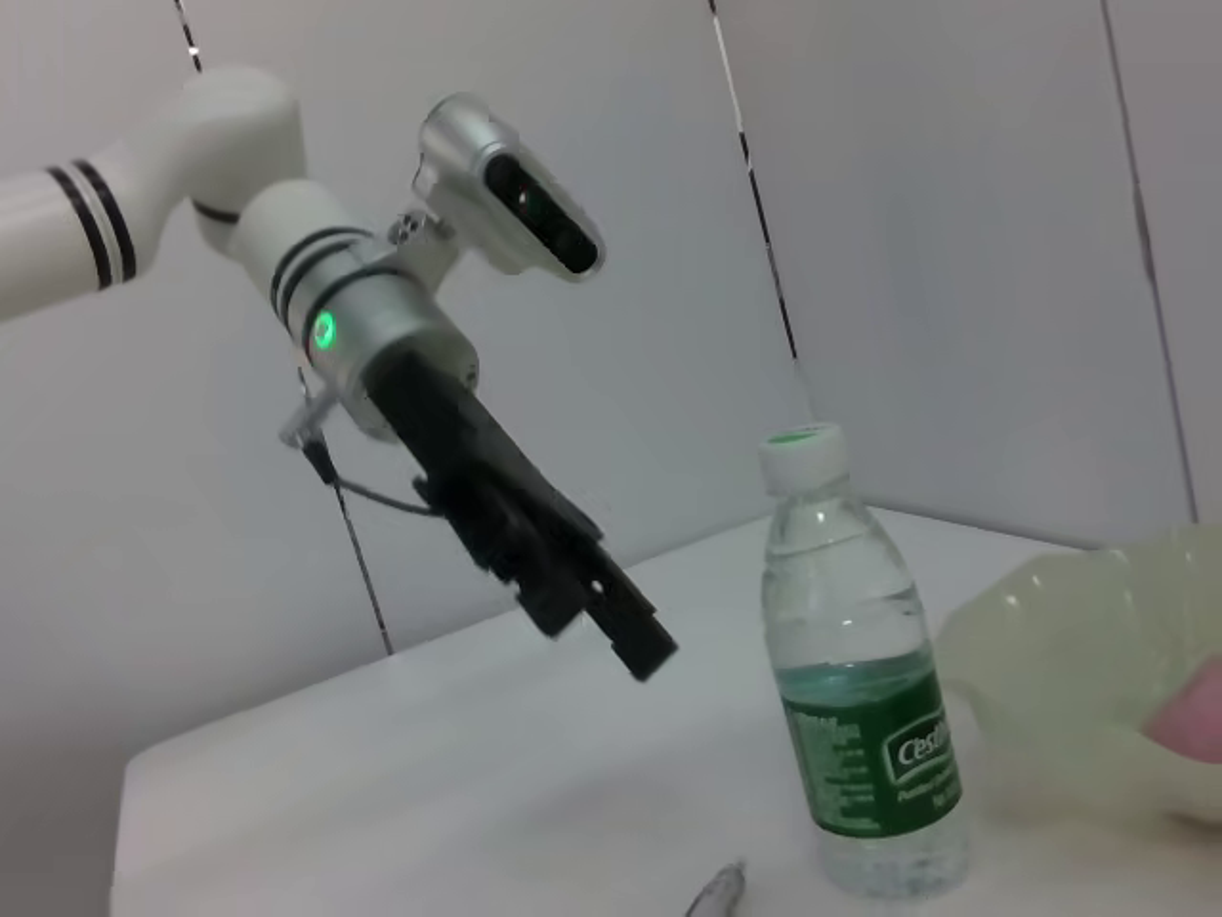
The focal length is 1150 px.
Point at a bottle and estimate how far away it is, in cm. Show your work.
Location: (862, 738)
Edge pixels: (776, 680), (930, 646)
Apparent span = √((930 - 776)² + (680 - 646)²) = 158 px
Physical span ≈ 5.9 cm
Depth = focal length × physical span / apparent span = 1150 × 5.9 / 158 = 42.9 cm
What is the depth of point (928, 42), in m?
0.715
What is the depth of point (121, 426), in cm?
84.0
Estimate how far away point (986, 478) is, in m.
0.813
